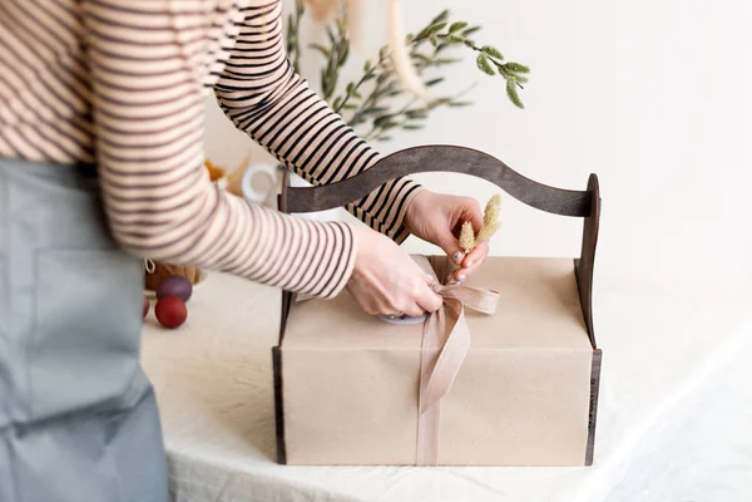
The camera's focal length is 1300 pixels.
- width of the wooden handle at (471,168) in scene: 0.3m
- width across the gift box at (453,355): 0.3m
